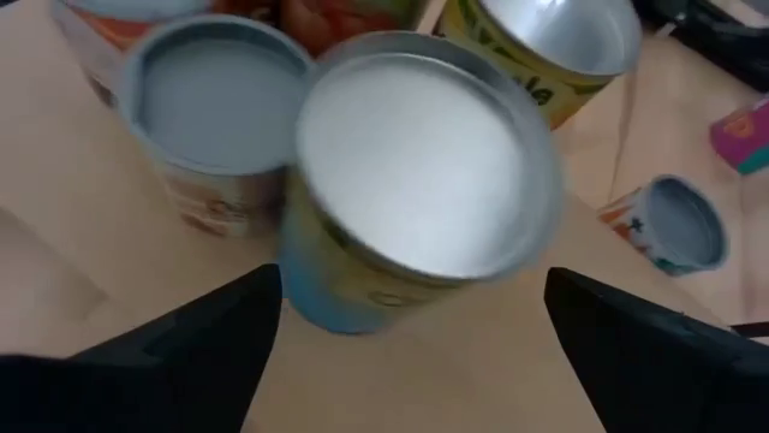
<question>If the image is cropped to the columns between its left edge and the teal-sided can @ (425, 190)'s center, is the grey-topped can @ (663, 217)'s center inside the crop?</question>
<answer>no</answer>
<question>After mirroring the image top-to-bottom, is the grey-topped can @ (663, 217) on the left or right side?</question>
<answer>right</answer>
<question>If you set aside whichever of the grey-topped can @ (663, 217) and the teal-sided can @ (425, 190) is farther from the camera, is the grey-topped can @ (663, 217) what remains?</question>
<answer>no</answer>
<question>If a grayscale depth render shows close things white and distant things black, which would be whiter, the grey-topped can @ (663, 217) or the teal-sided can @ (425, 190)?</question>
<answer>the teal-sided can</answer>
